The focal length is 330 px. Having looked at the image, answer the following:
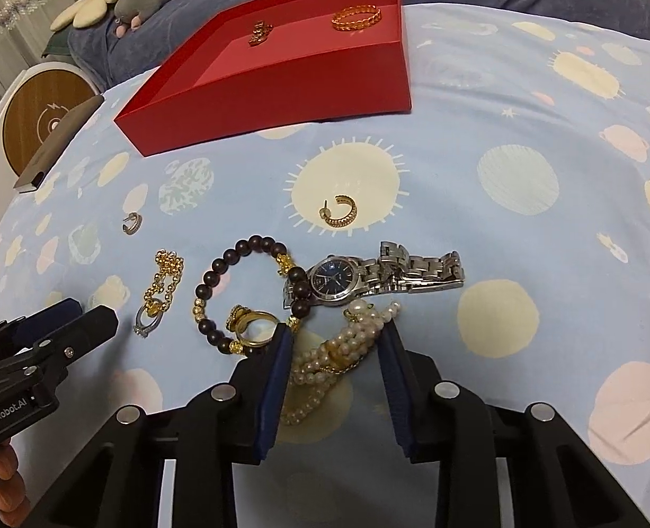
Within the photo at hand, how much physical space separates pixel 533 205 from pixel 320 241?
0.109 m

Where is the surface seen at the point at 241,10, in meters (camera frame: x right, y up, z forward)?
(-0.112, 0.324, 0.317)

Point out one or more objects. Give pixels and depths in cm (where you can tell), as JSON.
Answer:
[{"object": "gold hoop earring", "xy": [341, 214]}, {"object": "gold ring", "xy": [254, 328]}, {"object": "gold bracelet", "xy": [357, 17]}, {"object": "dark bead bracelet", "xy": [227, 294]}, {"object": "red box", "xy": [280, 77], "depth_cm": 17.3}, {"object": "silver watch", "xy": [375, 273], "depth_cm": 13.9}]

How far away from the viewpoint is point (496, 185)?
0.146 meters

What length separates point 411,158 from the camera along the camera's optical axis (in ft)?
0.551

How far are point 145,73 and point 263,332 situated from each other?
0.529 m

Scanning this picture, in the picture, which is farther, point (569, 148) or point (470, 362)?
point (569, 148)

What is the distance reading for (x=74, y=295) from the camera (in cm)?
19.9

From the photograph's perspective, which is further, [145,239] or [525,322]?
[145,239]

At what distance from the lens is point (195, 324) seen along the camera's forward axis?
6.12 inches

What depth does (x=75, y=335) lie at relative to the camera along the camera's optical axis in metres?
0.124

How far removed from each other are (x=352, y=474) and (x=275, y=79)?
8.21 inches

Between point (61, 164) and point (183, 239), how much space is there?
378 mm

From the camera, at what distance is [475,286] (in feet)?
0.414

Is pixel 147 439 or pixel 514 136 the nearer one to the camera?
pixel 147 439

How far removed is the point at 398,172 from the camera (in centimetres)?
16.6

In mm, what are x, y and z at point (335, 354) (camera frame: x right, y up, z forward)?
(4, -35, 122)

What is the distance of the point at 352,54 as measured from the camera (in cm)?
15.3
